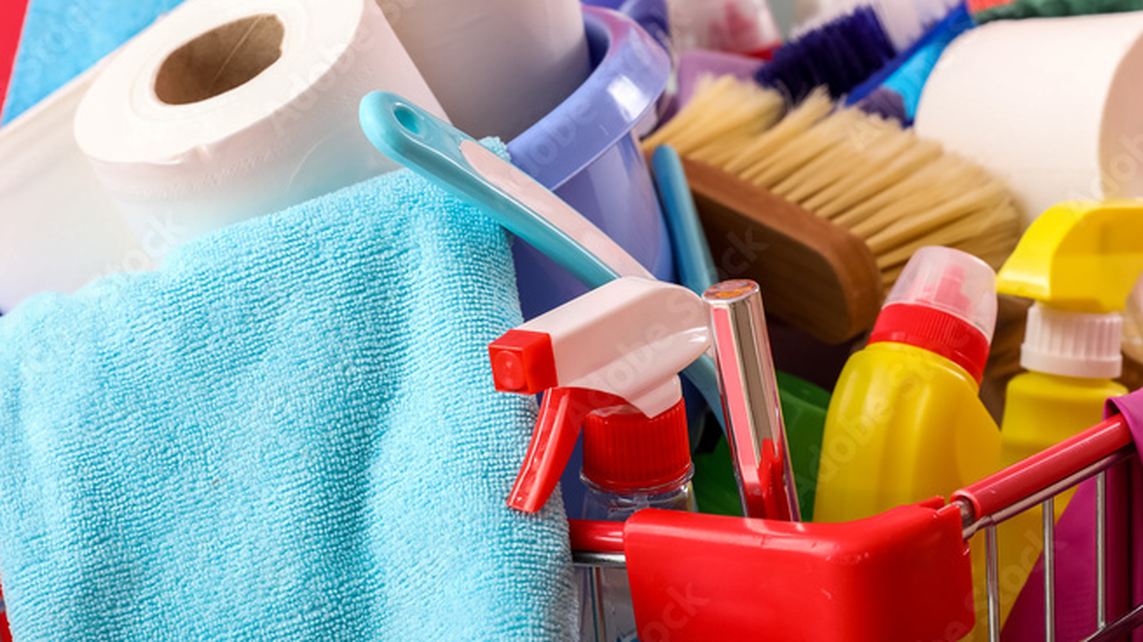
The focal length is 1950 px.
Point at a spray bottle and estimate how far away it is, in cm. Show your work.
Position in the image: (1070, 339)
Endpoints: (1000, 625), (1108, 203)
Span in pixels = sqrt((1108 - 1000)**2 + (625 - 203)**2) = 436 px
Physical span ~ 12.7 cm
Distance from the camera = focal length * physical span / span in pixels = 1950 * 12.7 / 436 = 56.8 cm
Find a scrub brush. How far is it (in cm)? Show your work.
Position in the image: (828, 201)
Endpoints: (646, 142), (1006, 253)
Span in pixels = sqrt((1006 - 646)**2 + (253 - 142)**2) = 377 px
Physical span ~ 12.6 cm
Distance from the camera = focal length * physical span / span in pixels = 1950 * 12.6 / 377 = 65.2 cm
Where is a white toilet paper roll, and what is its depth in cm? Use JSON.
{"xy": [1140, 142], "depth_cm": 65.8}
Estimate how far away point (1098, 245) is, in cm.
56.9
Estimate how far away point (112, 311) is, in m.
0.503
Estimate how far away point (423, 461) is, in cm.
47.7
